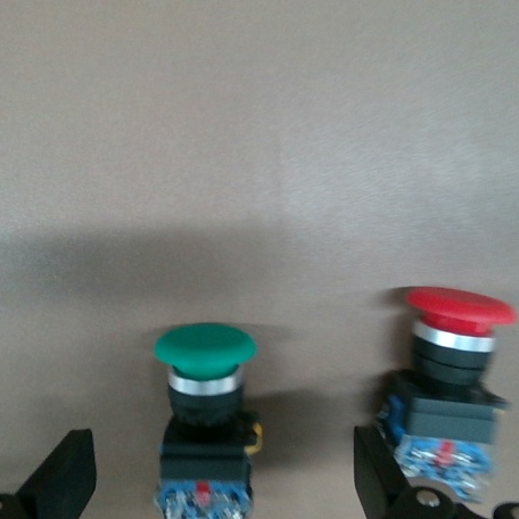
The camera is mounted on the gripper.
Determine the lateral and vertical displacement of the end effector required to align it with the red-capped button located at (453, 375) in the gripper's own frame. -> It needs 8.5 centimeters right and 2.3 centimeters up.
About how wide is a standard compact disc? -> A standard compact disc is about 12 centimetres across.
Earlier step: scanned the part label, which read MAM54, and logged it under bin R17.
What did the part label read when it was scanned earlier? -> It read MAM54.
The green button located at (207, 428) is the target. How far do I shift sideways and vertically to align? -> Translate 0.6 centimeters left and 0.2 centimeters up.
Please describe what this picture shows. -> Two push-button switches, one with a green cap and one with a red cap, sit on a plain pale surface near the dark fingers of a gripper.
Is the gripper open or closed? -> The gripper is open.
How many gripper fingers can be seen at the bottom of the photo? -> Two gripper fingers can be seen.
